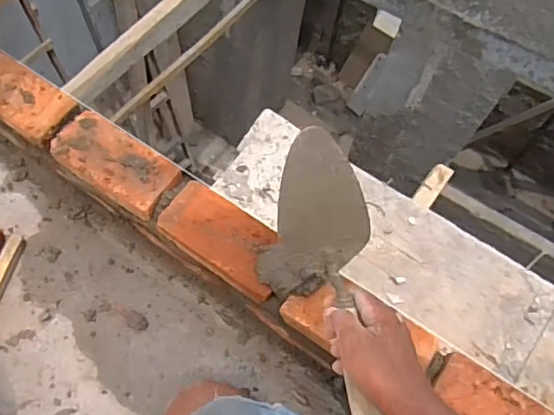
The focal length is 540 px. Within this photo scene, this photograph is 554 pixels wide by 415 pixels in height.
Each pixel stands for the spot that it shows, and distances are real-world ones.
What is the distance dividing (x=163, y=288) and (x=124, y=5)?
6.388 ft

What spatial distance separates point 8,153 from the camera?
0.917 metres

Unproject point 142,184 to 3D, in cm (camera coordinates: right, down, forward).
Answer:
(-19.6, -3.3, 77.0)

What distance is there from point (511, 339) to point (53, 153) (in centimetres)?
114.0

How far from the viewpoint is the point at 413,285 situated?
1421 millimetres

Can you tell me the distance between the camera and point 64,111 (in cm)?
82.7

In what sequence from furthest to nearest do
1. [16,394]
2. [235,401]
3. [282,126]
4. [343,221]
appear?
[282,126], [16,394], [235,401], [343,221]

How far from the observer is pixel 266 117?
155.2 centimetres

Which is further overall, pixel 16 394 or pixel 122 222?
pixel 122 222

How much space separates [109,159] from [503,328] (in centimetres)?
106.0

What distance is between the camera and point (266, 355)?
0.808m

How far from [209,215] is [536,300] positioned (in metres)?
1.022

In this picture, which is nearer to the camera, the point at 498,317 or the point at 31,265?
the point at 31,265

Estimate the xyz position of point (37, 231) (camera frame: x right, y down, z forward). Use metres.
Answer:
(-0.398, 0.039, 0.860)

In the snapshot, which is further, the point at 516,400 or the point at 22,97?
the point at 22,97

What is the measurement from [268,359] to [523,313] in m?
0.862

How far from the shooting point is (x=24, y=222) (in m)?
0.870

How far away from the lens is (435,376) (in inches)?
27.97

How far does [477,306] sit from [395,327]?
0.992 metres

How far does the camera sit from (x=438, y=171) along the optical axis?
165.2cm

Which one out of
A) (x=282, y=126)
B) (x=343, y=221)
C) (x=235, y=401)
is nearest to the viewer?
(x=343, y=221)

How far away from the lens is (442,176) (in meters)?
1.643

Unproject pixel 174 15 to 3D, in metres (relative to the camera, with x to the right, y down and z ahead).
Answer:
(-0.360, -0.668, 1.861)
